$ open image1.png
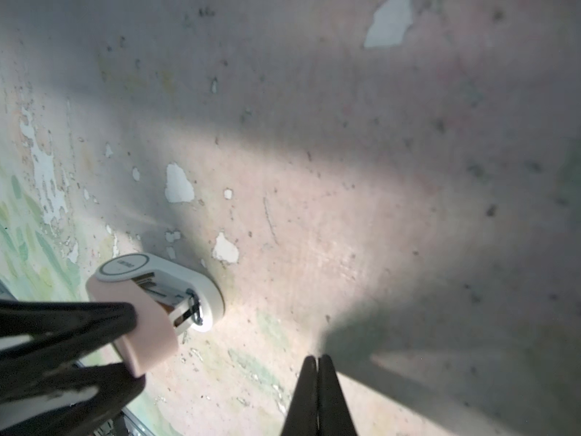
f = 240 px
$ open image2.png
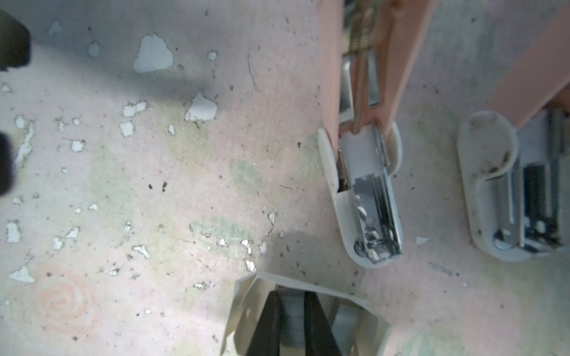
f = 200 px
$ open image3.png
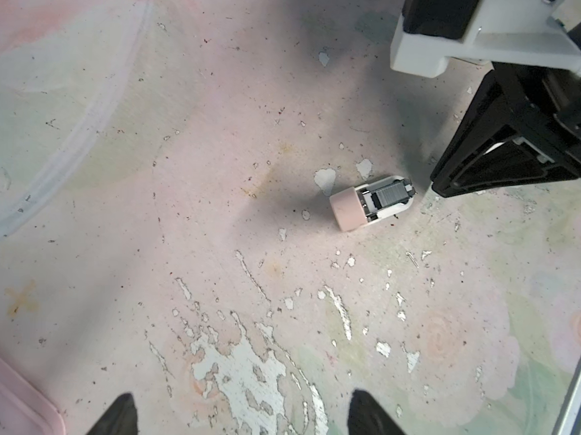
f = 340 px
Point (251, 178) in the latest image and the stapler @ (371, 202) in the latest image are 3.6 inches apart.
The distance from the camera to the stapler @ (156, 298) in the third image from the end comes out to 4.6 inches.
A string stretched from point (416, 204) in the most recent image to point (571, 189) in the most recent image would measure 6.1 inches.
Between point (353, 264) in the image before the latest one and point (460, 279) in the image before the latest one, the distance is 2.2 inches.
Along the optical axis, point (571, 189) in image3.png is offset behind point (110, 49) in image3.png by 3.9 inches.
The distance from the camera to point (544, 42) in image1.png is 1.7 inches.
